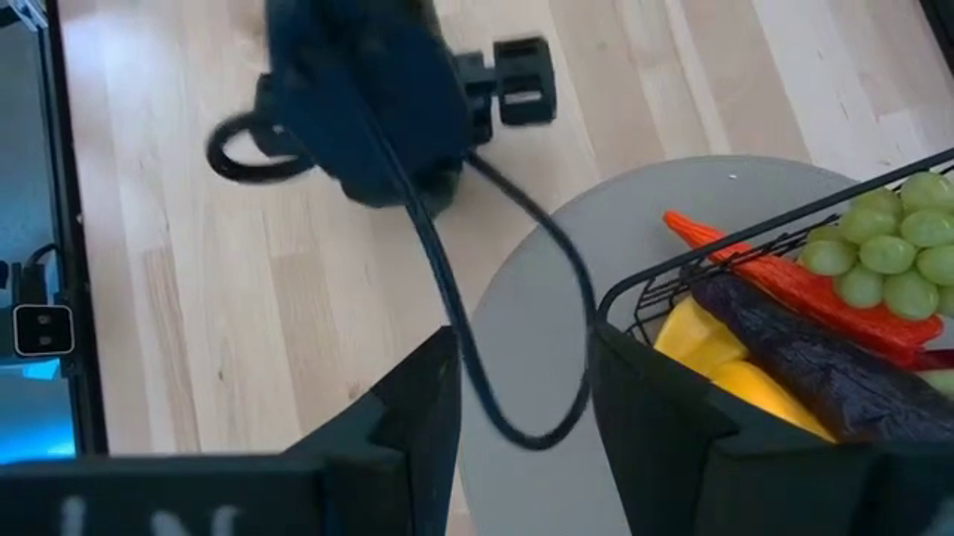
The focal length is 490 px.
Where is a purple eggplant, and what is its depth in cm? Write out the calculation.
Position in the image: (835, 358)
Edge pixels: (801, 400), (837, 336)
Span in the image = sqrt((837 - 801)^2 + (400 - 336)^2) = 73 px
Physical span: about 3.5 cm
Depth = focal length * physical span / span in the image = 490 * 3.5 / 73 = 23.5 cm
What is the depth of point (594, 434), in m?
0.335
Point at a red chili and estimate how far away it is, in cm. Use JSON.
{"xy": [775, 268], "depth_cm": 27.5}
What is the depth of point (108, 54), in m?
0.474
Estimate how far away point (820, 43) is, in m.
0.345
